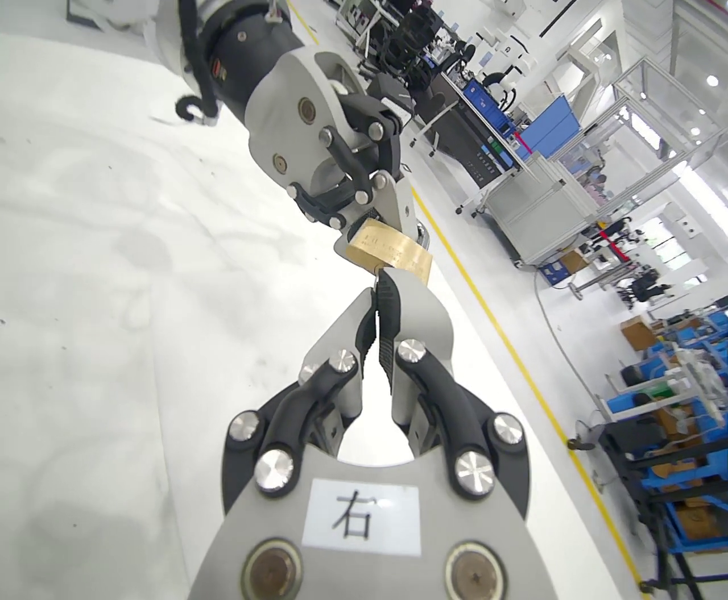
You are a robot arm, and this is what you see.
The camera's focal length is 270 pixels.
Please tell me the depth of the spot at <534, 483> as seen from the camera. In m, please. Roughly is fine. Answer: 0.34 m.
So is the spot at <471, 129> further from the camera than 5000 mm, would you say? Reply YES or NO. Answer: NO.
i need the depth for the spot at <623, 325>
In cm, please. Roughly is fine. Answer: 456 cm.
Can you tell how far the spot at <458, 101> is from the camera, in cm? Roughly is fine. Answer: 293 cm.
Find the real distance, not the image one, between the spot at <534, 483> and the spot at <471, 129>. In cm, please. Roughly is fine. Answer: 332 cm.
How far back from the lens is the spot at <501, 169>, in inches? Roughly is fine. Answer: 106 in.
